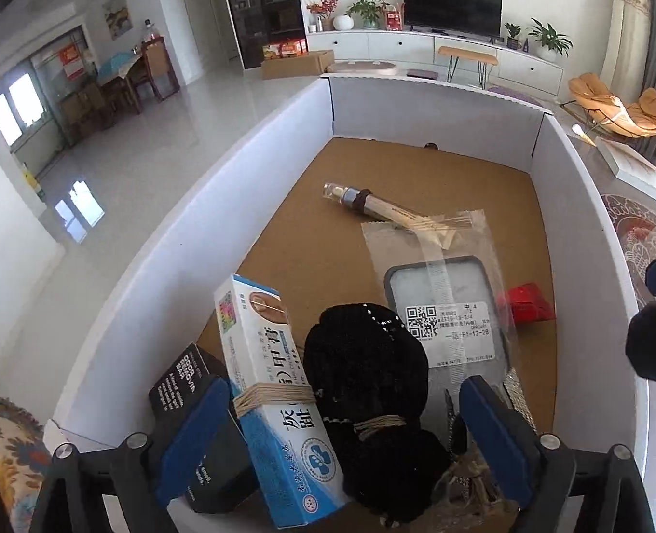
[request] Quick one: depth of the blue carton @ x=271, y=396 (centimeters)? Just the number.
[reply] 11.5
[request] Quick one: depth of the white box @ x=194, y=232 (centimeters)? Just the number.
[reply] 21.3
[request] Quick one: depth of the point at x=495, y=189 (centimeters)? Just the number.
[reply] 29.6
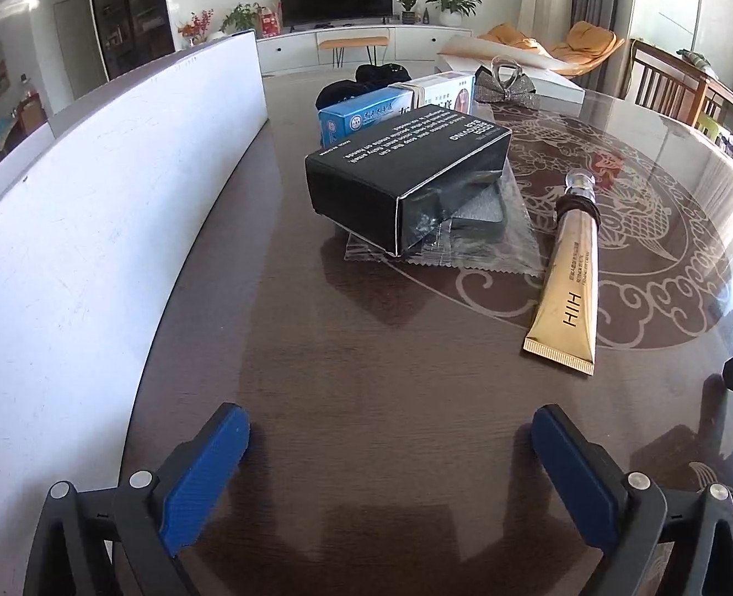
[request] Quick one: depth of the long white board @ x=120, y=214 (centimeters)? Just the number.
[reply] 11.5
[request] Quick one: depth of the black box @ x=406, y=176 (centimeters)? Just the number.
[reply] 13.0
[request] Quick one: depth of the glittery bow @ x=506, y=85 (centimeters)? Just the number.
[reply] 31.5
